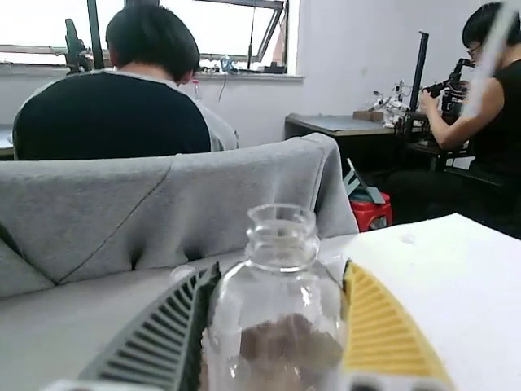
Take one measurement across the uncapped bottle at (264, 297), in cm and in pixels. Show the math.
Real span: about 3.8 cm
Edges: (212, 297), (343, 297)
Apparent span = 343 - 212 = 131 px
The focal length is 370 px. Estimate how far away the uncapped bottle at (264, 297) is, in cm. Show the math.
Depth = focal length * real span / apparent span = 370 * 3.8 / 131 = 10.7 cm
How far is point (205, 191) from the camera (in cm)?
38.7
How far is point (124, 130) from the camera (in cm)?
57.1
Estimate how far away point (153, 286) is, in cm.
43.4
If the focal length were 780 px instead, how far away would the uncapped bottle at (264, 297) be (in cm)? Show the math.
Depth = focal length * real span / apparent span = 780 * 3.8 / 131 = 22.6 cm
